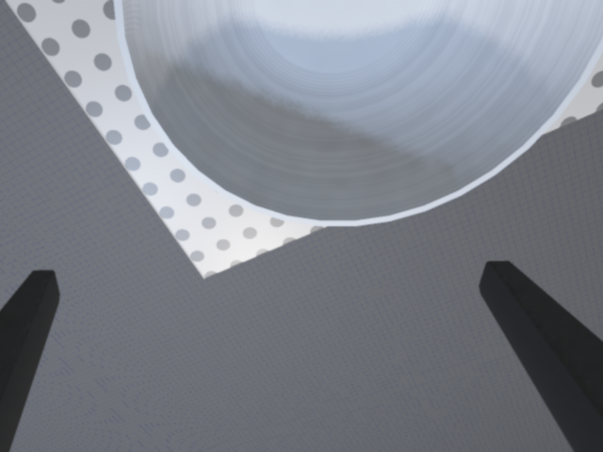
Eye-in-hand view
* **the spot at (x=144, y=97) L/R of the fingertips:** Left.
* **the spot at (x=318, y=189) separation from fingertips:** 15.8 cm.
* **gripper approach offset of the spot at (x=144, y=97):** 12.4 cm.
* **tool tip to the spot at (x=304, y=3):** 18.3 cm.
